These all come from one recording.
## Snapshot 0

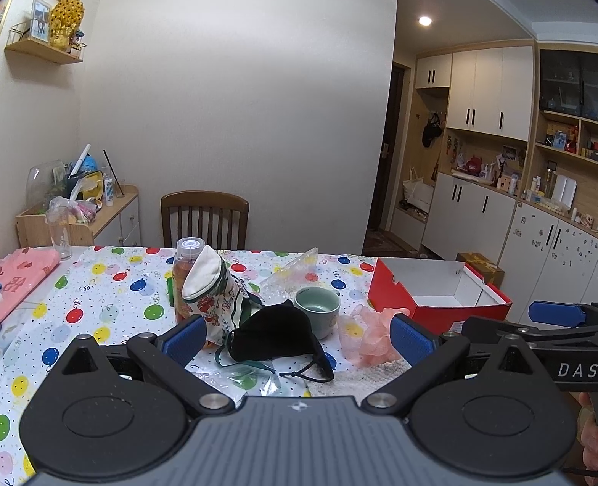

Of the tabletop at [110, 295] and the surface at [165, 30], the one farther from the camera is the surface at [165, 30].
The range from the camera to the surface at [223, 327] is 441 millimeters.
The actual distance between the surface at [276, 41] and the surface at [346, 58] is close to 378 millimeters.
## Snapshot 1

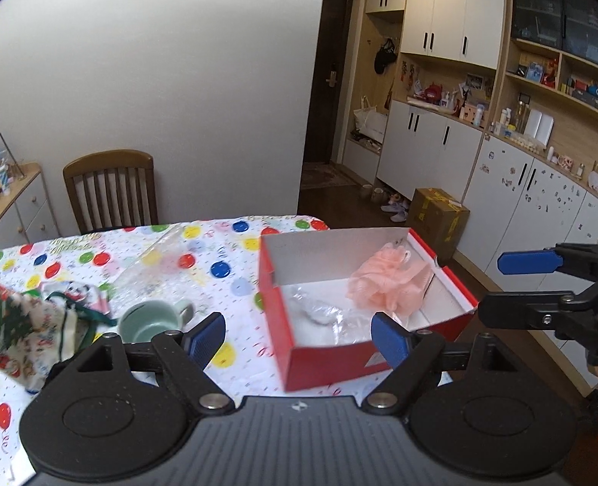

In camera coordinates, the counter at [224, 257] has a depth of 544 millimeters.
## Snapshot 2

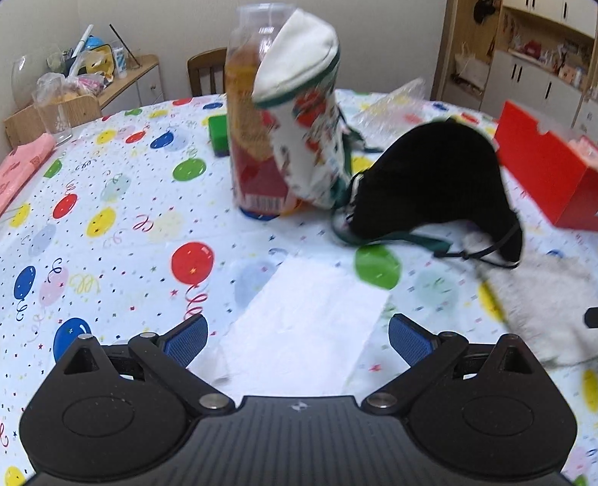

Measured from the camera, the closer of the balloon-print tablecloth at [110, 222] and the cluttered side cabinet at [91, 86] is the balloon-print tablecloth.
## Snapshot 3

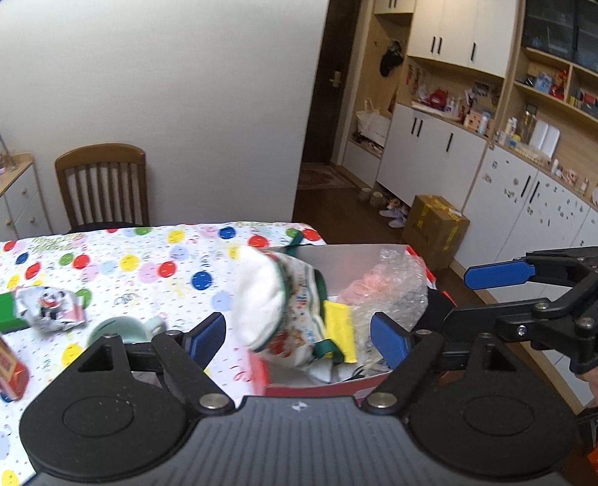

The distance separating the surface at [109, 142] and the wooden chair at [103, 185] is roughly 194 millimeters.
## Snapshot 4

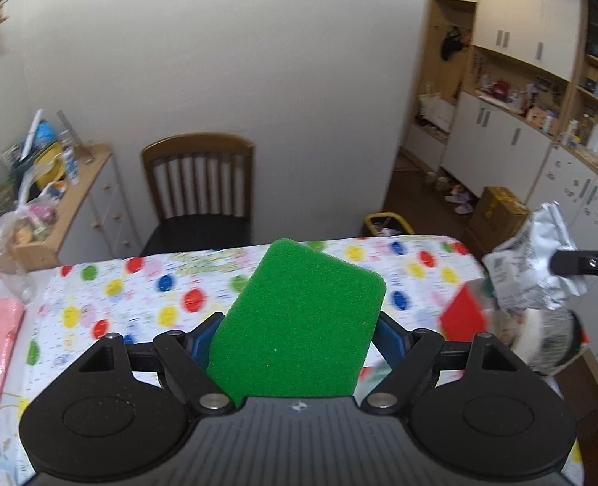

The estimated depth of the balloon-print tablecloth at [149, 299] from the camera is 463 millimeters.
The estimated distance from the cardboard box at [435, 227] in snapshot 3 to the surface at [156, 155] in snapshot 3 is 1631 millimeters.
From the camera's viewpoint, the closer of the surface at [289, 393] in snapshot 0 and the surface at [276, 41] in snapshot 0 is the surface at [289, 393] in snapshot 0.
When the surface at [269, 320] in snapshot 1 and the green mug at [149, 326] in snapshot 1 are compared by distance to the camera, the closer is the green mug at [149, 326] in snapshot 1.
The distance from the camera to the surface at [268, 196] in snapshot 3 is 1416 millimeters.
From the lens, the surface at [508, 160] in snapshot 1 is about 1400 millimeters away.
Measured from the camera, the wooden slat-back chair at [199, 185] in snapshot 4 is 1123 millimeters away.
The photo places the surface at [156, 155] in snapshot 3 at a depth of 1076 millimeters.
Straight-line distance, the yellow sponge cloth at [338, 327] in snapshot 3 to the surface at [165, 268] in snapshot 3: 326 millimeters.
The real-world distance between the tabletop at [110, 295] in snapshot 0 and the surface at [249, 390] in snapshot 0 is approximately 395 millimeters.
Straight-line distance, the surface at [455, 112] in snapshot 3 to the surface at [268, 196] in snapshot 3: 1809 millimeters.
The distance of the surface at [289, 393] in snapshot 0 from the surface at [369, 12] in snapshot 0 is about 1752 millimeters.
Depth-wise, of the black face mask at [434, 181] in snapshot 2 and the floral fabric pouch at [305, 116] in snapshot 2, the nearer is the floral fabric pouch.
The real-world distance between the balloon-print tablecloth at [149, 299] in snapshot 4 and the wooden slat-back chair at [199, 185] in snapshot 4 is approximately 757 millimeters.
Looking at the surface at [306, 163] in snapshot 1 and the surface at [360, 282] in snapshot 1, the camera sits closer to the surface at [360, 282] in snapshot 1.
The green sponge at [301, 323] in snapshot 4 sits 123 millimeters from the camera.
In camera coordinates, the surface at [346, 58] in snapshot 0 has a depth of 1271 millimeters.
